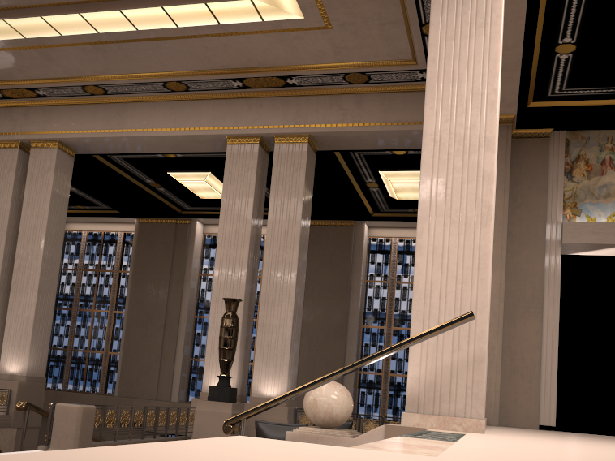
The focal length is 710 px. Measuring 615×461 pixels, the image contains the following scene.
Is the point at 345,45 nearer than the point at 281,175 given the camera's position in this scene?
Yes

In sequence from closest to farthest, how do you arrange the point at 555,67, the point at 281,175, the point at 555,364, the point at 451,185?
the point at 451,185, the point at 555,67, the point at 555,364, the point at 281,175

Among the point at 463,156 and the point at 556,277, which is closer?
the point at 463,156

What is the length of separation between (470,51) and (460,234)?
1.83 metres

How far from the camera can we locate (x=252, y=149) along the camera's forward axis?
48.5 feet

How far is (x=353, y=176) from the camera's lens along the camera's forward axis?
57.1 feet

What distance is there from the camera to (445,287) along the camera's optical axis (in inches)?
266

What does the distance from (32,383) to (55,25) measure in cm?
736

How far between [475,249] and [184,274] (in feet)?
52.9

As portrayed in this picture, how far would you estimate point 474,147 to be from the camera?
23.0 feet

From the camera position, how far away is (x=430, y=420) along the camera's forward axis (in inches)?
254

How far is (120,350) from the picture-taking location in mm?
21822

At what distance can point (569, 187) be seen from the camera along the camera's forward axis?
43.1ft

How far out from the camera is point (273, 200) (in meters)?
14.4

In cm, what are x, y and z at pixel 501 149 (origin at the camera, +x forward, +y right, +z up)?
(1281, 338, 139)

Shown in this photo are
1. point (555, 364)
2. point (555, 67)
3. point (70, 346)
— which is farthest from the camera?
point (70, 346)

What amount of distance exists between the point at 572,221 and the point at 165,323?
1292 cm

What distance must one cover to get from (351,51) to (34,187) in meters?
7.75

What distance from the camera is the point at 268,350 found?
13661mm

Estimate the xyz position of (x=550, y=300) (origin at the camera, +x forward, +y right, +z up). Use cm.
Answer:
(1271, 427, -124)

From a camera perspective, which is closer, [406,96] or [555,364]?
[555,364]

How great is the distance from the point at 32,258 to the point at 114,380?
26.1 feet

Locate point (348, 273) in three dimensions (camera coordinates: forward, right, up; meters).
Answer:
(20.58, 1.18, -1.25)
